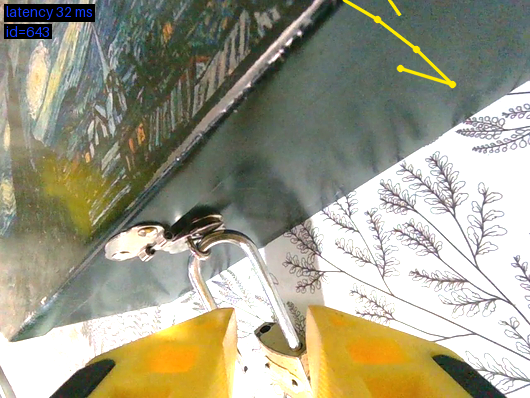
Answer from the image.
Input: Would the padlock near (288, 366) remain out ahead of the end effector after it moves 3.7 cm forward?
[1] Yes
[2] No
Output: 2
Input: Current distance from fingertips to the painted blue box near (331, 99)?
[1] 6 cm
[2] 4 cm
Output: 1
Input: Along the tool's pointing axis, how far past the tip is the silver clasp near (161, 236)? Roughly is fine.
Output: 1 cm.
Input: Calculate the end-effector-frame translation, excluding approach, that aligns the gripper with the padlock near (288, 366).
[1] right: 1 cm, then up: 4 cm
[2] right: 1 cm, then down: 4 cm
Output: 2
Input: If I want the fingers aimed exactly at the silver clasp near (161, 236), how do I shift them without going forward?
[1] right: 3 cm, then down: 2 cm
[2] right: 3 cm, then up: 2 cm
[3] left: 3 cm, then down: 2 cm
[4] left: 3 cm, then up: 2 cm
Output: 4
